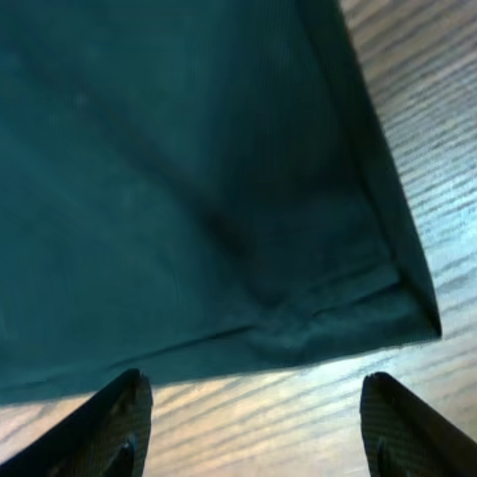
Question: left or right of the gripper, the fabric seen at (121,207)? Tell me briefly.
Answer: The fabric seen at (121,207)? left.

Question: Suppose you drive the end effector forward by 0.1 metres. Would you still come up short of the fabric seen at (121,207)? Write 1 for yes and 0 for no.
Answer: 0

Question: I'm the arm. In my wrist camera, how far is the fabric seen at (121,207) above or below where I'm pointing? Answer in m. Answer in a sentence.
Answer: The fabric seen at (121,207) is 0.021 metres up.

